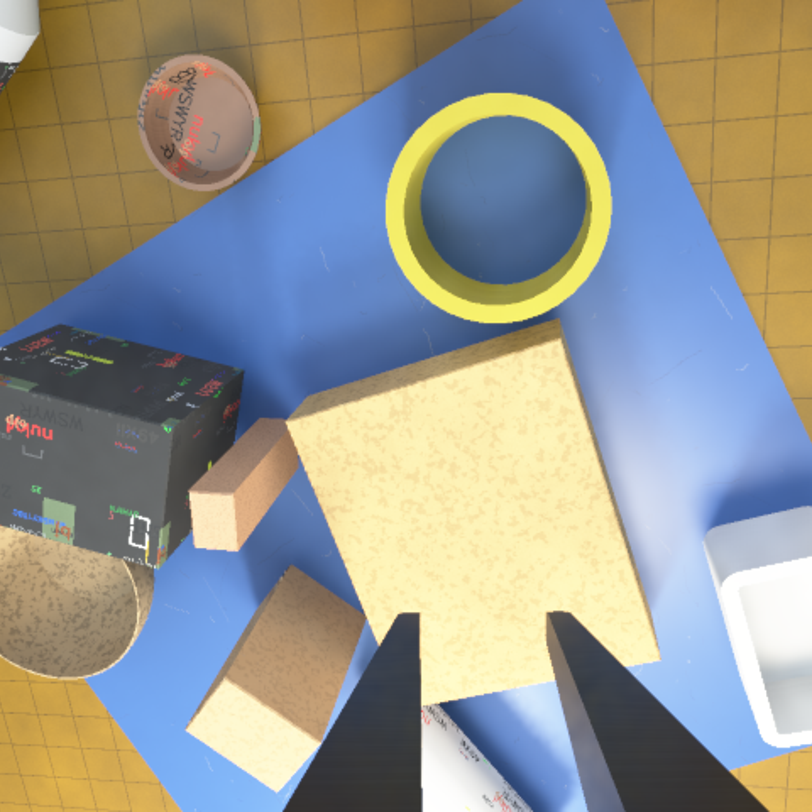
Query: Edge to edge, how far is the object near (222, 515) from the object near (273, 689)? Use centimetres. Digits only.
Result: 5.9
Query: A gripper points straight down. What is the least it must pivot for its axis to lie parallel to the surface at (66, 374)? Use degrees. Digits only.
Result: 0
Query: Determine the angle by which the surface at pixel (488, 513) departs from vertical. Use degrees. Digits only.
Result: 90
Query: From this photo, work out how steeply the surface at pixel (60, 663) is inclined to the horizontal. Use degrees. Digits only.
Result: 84
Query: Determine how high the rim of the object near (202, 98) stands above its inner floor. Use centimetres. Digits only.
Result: 1.4
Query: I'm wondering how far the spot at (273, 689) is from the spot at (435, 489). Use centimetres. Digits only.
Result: 11.8
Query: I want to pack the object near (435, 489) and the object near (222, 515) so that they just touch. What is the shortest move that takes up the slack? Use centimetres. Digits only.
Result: 1.1
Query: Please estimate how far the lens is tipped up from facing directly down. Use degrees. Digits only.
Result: 21
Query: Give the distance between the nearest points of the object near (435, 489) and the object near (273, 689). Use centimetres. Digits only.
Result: 1.7
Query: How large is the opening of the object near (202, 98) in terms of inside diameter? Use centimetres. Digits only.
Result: 5.2
